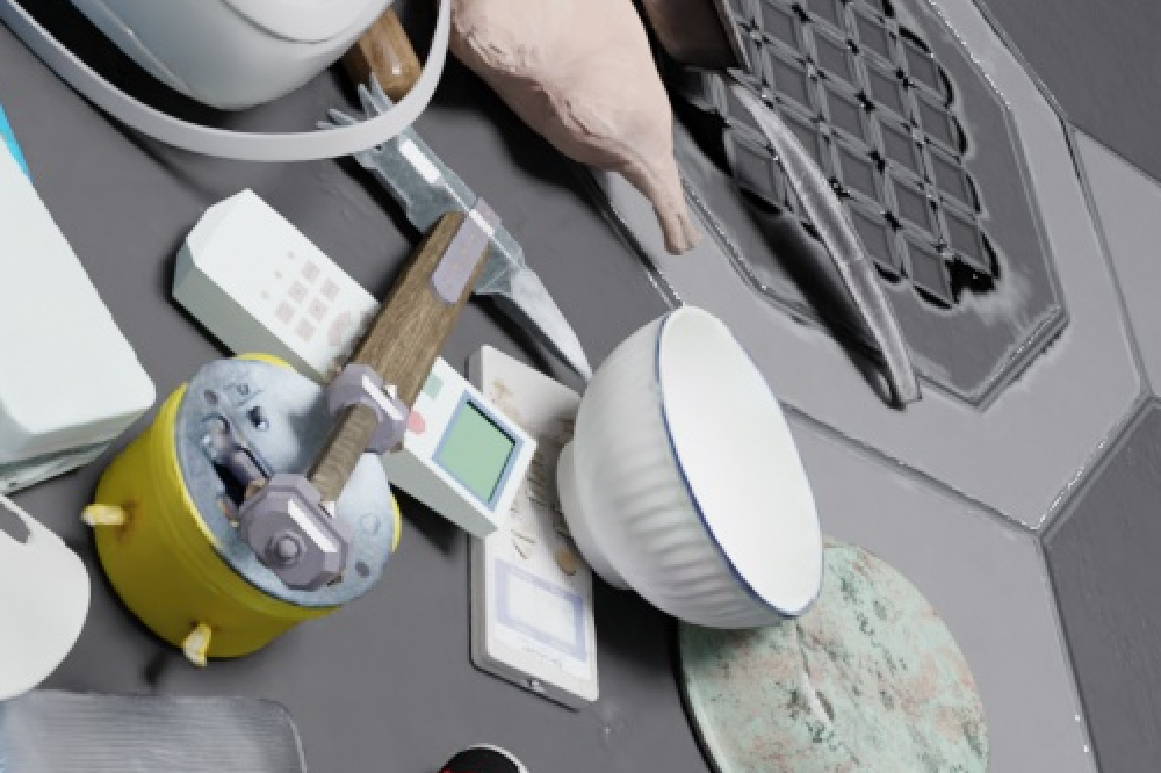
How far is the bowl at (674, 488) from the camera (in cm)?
77.2
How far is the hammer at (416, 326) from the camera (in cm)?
68.2
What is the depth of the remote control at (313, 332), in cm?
73.5
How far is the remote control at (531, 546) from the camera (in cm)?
76.8
